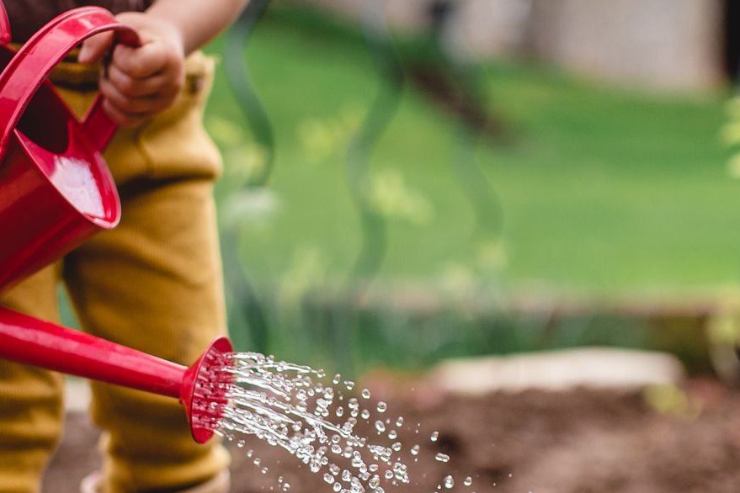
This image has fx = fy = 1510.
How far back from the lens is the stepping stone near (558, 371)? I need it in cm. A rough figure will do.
208 centimetres.
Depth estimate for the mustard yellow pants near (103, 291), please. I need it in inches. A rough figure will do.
39 inches.
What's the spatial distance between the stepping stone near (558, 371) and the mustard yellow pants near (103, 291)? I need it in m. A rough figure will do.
1.20 metres.
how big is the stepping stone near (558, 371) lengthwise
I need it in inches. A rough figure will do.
14 inches.
